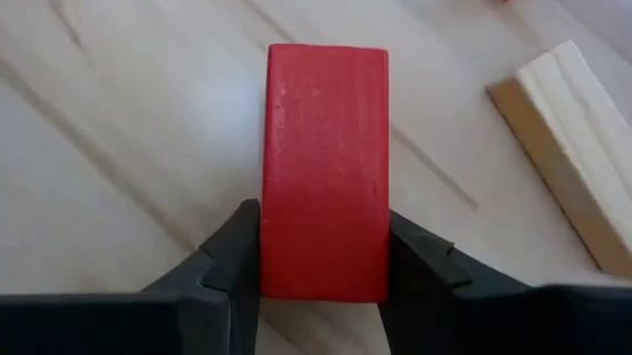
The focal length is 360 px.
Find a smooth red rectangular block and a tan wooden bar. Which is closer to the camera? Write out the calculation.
Smooth red rectangular block: at (328, 166), depth ≈ 8.6 cm
Tan wooden bar: at (571, 144), depth ≈ 10.9 cm
Compare the depths: 8.6 < 10.9
Closer to the camera: smooth red rectangular block
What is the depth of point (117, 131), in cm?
10.9
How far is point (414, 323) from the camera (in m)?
0.071
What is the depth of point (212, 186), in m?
0.111
